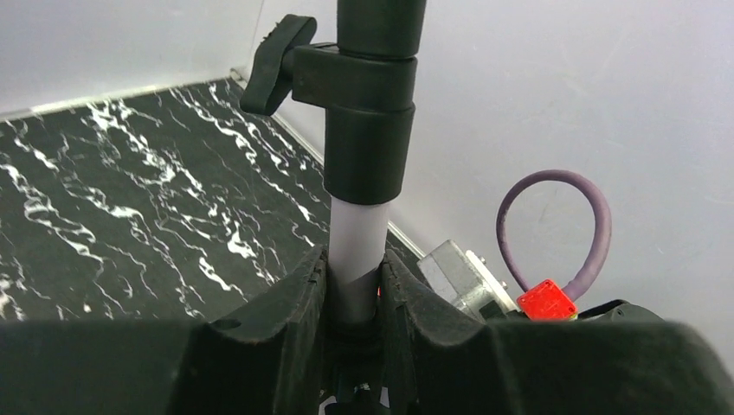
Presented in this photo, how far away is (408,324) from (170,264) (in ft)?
1.383

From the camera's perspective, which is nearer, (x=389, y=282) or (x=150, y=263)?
(x=389, y=282)

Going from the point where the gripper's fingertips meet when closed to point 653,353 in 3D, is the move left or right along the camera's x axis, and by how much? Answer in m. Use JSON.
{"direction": "right", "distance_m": 0.027}

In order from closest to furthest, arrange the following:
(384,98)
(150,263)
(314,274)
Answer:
1. (384,98)
2. (314,274)
3. (150,263)

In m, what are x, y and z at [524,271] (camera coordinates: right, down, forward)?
(0.270, 0.100, 0.614)

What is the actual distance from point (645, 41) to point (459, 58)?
0.702 ft

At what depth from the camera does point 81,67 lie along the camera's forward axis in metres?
0.487

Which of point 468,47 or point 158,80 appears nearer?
point 468,47

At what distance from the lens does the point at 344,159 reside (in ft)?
0.332

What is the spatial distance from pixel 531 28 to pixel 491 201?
248 millimetres

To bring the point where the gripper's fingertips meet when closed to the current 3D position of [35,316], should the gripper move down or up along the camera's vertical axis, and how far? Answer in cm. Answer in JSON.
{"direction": "down", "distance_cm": 7.9}

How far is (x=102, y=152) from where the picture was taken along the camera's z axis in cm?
47.2

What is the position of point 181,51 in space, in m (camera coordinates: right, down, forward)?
(-0.285, -0.255, 0.592)

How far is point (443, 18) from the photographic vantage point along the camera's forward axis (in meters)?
0.515

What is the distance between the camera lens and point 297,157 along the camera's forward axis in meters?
0.648

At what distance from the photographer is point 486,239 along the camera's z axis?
24.53 inches

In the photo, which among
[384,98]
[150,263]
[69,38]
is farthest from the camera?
[69,38]

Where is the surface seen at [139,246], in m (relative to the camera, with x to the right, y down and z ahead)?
(-0.251, 0.041, 0.423)

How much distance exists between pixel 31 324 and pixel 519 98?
1.836ft

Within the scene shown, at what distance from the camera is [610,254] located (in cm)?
53.3

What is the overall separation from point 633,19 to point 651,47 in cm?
3.7

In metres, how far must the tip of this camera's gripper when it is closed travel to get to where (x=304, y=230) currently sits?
0.414

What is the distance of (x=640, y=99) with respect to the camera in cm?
44.2

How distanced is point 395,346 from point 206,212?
1.502ft

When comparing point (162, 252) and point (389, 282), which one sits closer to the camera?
point (389, 282)

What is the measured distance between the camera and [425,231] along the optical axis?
2.226 ft

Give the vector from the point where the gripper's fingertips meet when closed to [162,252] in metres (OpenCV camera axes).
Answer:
(-0.227, 0.031, 0.281)
